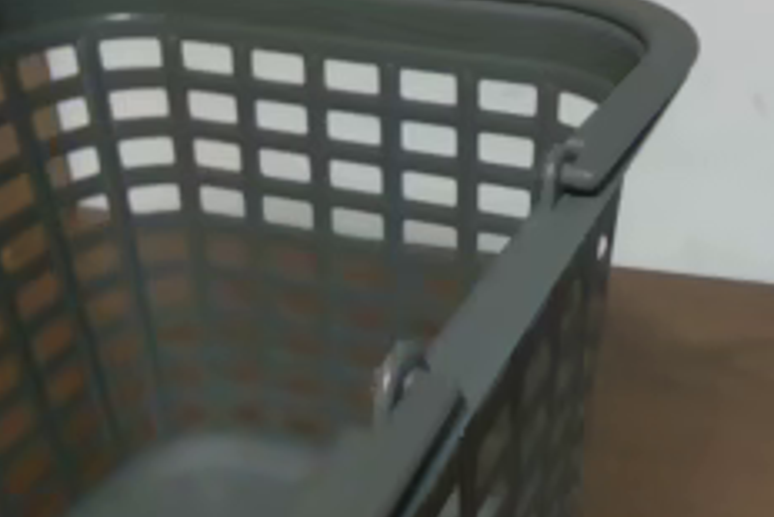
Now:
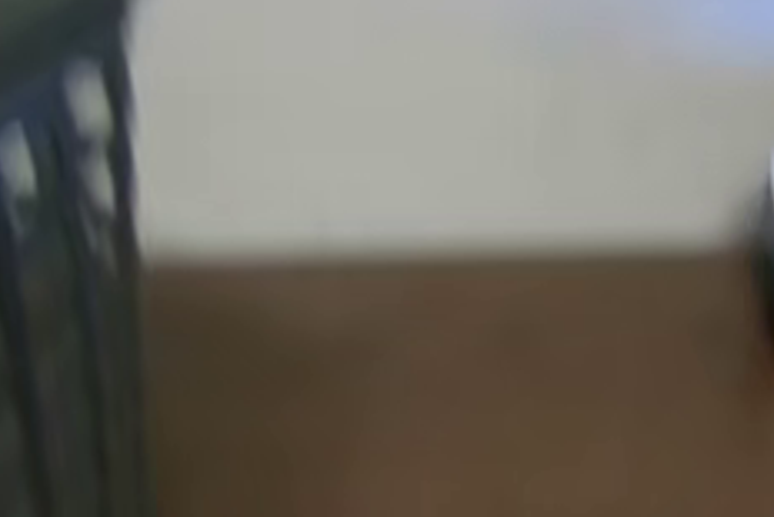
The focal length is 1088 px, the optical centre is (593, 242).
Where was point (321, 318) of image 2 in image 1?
[690, 333]
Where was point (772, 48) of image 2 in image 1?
out of view
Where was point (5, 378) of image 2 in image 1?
[546, 383]
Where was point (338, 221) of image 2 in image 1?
[711, 249]
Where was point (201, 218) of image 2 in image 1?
hidden
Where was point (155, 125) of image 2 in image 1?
hidden
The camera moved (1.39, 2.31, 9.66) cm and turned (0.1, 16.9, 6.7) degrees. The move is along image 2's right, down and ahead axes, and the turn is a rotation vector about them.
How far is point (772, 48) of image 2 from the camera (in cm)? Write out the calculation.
In image 1: out of view, so can't triangulate
Depth ≈ 66.1 cm
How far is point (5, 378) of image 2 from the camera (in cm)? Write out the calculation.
In image 1: (546, 383)
Lens distortion: small
Corrected for the turn = (546, 383) rotated by (-0.1, -16.9, -6.7) degrees = (230, 417)
Parallax in x = 230 − 5 = 225 px
Pixels from centre = 230 − 593 = -363 px
Depth = (focal length × move right − pixels from centre × move ahead) / parallax = (1088 × 1.39 − (-363) × 9.66) / 225 = (1512.32 − (-3506.58)) / 225 = 5018.9 / 225 = 22.3 cm
